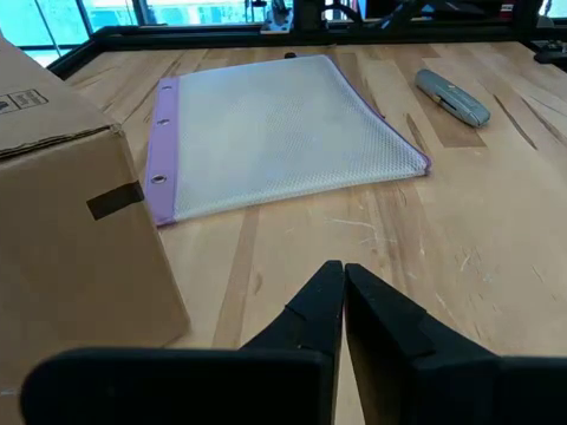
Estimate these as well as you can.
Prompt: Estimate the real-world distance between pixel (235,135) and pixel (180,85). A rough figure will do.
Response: 17 centimeters

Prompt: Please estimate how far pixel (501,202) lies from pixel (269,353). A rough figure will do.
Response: 33 centimeters

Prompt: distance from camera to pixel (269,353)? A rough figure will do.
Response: 4 centimeters

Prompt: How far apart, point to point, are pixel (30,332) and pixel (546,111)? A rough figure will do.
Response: 52 centimeters

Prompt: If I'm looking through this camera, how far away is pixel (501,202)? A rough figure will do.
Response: 31 centimeters

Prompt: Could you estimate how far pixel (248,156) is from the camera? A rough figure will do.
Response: 37 centimeters

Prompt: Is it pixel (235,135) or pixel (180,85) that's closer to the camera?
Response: pixel (235,135)

